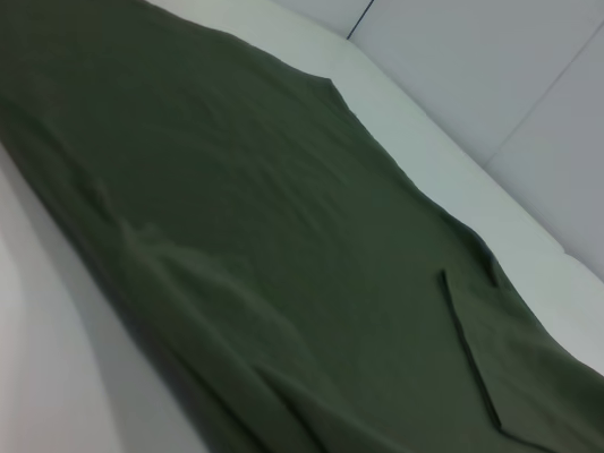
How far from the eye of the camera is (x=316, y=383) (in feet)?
1.172

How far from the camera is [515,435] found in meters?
0.445

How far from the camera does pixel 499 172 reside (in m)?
1.093

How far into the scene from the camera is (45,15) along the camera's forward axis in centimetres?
54.2

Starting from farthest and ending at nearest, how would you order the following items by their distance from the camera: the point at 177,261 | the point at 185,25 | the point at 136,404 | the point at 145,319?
the point at 185,25
the point at 177,261
the point at 145,319
the point at 136,404

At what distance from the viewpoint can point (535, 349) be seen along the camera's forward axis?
0.571m

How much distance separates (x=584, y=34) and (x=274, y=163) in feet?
2.168

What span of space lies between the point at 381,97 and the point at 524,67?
0.735 ft

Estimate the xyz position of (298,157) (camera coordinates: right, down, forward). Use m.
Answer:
(-0.003, -0.062, 0.628)

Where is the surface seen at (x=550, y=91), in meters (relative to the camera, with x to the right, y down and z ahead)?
(0.367, -0.200, 1.055)

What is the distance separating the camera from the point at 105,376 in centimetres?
27.8

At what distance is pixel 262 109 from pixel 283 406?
40.9 centimetres

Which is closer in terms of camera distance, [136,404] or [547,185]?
[136,404]

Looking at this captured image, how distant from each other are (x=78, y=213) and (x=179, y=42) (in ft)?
1.215

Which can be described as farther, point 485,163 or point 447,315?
point 485,163

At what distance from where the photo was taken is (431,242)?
65.2 cm

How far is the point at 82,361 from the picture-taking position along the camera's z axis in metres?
0.277

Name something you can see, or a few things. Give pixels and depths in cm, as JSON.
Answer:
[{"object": "shirt", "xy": [260, 231], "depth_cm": 46.1}]
